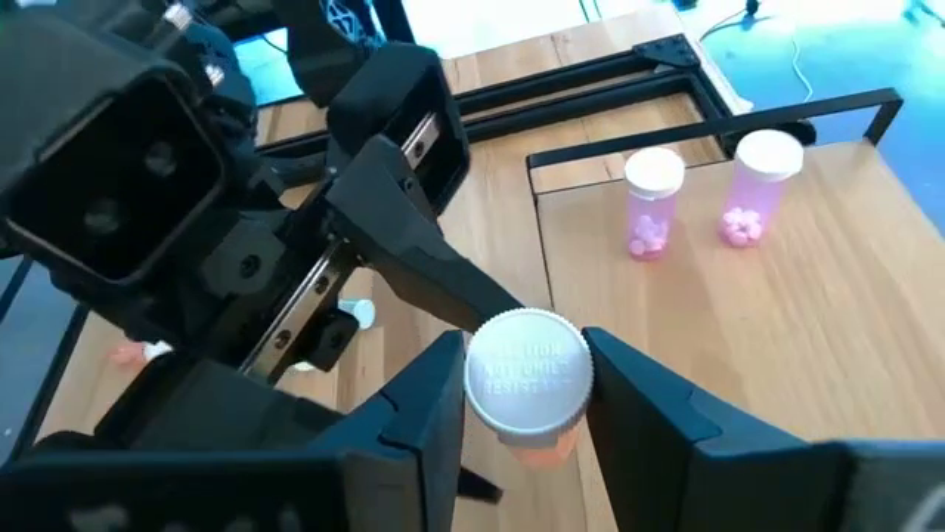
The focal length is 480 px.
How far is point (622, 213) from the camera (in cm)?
28.4
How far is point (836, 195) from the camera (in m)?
0.260
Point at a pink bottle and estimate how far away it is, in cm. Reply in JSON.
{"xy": [770, 152], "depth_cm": 21.2}
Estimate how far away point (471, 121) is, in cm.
56.9
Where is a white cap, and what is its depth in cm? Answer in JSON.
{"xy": [529, 368], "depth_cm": 9.4}
